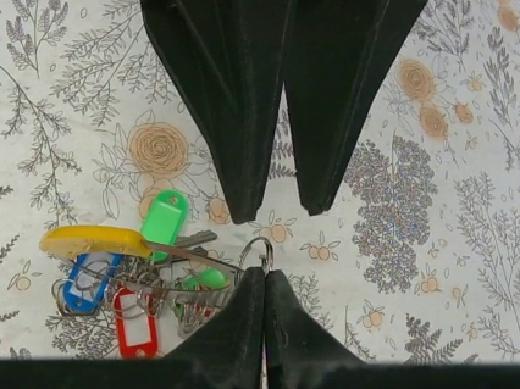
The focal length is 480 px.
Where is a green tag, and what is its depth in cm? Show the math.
Position in the image: (170, 206)
Endpoints: (148, 209), (182, 224)
Apparent size = √((182 - 148)² + (224 - 209)²) = 37 px
Actual size ≈ 2.2 cm
Depth = focal length · actual size / apparent size = 480 · 2.2 / 37 = 28.5 cm
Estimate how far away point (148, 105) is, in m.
0.32
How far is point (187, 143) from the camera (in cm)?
32.3
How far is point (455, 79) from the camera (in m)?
0.43
